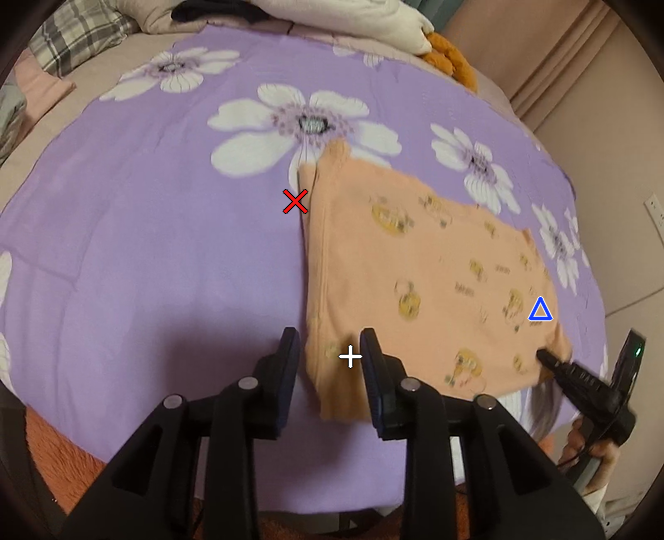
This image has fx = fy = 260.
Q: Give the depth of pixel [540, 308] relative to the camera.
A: 252 mm.
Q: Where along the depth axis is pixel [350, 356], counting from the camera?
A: 138 mm.
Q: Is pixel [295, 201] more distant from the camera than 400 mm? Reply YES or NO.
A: NO.
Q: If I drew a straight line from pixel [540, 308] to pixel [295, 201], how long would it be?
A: 328 mm.
